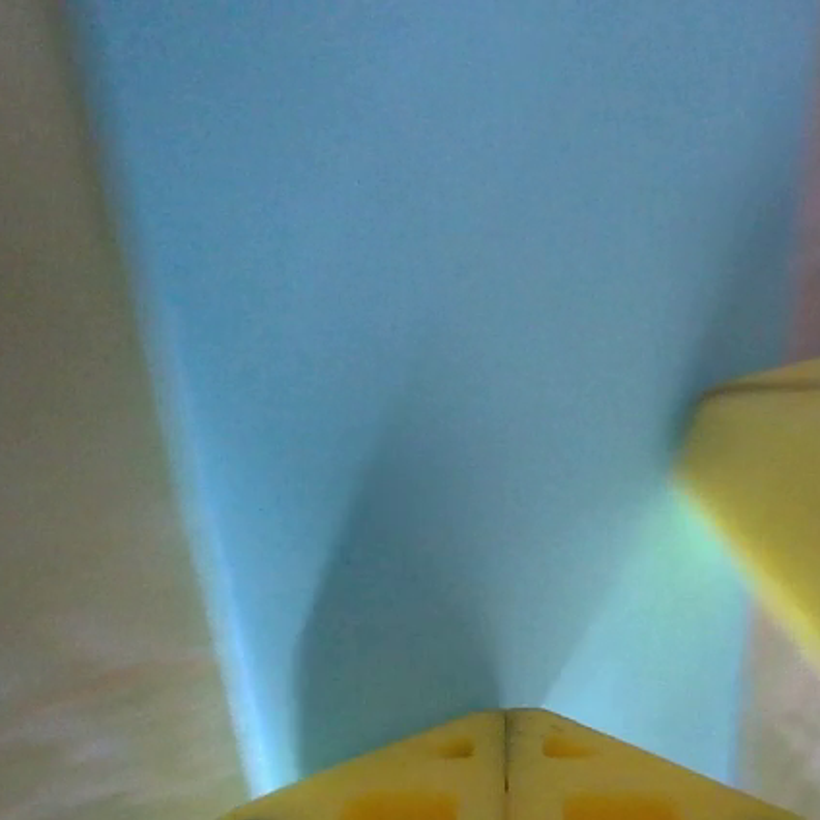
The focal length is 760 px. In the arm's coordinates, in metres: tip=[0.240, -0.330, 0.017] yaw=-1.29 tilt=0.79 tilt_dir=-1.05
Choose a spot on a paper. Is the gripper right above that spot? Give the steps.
Paper: at (459, 291)
Spot straight below the gripper: (486, 687)
Gap right in the picture ~ -0.005 m
Gap up in the picture ~ 0.051 m
Picture right, in the arm's axes = (cos(yaw), sin(yaw)) = (cos(-1.29), sin(-1.29)) = (0.277, -0.961)
Picture up, in the arm's axes = (-sin(yaw), cos(yaw)) = (0.961, 0.277)
Move = gap right * picture right + gap up * picture up = -0.005 * (0.277, -0.961) + 0.051 * (0.961, 0.277) = (0.048, 0.019) m
New position = tip + move = (0.240, -0.330) + (0.048, 0.019) = (0.288, -0.311) m
Distance to move = sqrt(0.048**2 + 0.019**2) = 0.052 m
Lined up (within 0.02 m)? 0.052 >= 0.02, so no
